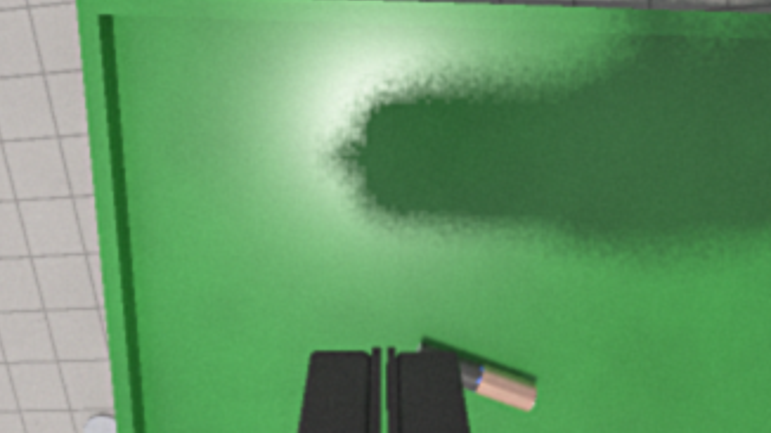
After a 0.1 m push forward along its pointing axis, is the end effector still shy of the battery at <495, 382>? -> no
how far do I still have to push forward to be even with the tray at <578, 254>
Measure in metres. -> 0.091 m
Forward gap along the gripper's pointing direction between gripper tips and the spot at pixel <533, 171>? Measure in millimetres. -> 97 mm
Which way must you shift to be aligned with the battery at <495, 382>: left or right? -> right
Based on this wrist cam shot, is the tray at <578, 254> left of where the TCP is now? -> no
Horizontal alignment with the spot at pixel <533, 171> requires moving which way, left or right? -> right
